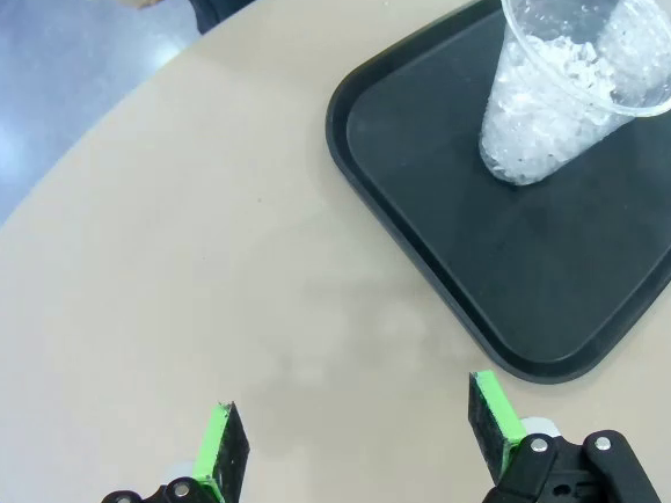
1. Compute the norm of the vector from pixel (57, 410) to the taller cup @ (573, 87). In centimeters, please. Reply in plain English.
Around 42.4 centimeters, point to point.
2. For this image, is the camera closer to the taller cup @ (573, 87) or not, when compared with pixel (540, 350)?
Yes.
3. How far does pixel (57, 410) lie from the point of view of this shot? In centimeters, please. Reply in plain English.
It's 29.4 centimeters away.
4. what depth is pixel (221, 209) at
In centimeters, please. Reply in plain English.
30.4 centimeters or so.
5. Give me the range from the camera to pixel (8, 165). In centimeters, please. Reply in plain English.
Approximately 137.5 centimeters.
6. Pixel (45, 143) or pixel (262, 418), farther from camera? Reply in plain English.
Pixel (45, 143) is farther.
